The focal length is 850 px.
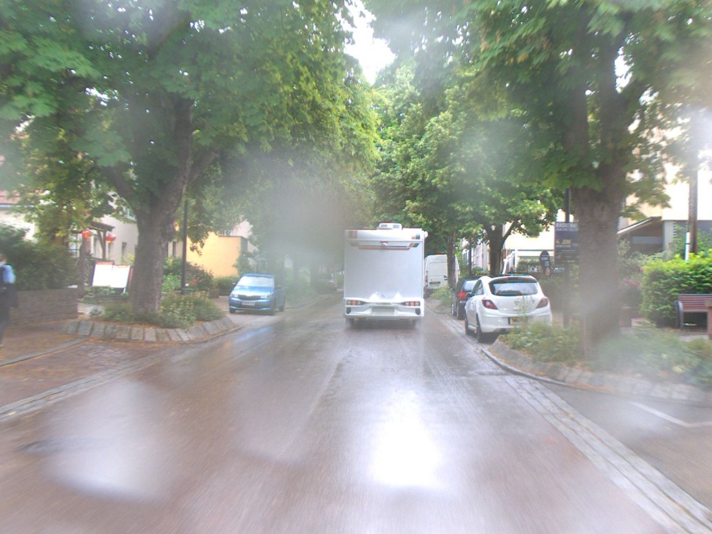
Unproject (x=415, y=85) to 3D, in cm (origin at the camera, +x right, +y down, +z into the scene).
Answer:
(110, -321, 1578)

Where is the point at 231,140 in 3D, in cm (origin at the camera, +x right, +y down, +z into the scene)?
(-270, -264, 1885)

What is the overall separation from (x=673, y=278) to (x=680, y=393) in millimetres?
12222

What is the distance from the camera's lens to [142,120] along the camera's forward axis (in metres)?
19.5

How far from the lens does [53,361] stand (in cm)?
1496

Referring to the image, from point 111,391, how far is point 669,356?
287 inches

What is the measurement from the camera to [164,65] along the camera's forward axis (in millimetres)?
17412

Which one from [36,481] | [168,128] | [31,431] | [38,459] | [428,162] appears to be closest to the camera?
[36,481]

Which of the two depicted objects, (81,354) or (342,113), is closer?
(81,354)

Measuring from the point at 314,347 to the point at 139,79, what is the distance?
20.4 feet

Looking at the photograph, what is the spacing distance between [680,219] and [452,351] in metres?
18.2

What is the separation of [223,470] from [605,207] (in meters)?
8.17

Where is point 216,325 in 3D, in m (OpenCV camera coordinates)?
(-3.47, 1.39, 21.57)

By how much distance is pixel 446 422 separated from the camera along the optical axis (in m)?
8.80

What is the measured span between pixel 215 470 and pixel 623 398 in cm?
581

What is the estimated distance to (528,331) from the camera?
15.9 meters

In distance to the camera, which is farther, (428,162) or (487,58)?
(428,162)

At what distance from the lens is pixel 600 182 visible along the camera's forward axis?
41.3 feet

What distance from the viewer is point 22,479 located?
6473 millimetres

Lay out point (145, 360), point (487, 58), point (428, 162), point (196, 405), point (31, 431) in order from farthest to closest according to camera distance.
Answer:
point (428, 162)
point (145, 360)
point (487, 58)
point (196, 405)
point (31, 431)

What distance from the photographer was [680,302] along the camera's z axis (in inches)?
845

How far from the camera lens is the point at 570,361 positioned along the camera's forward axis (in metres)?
12.5
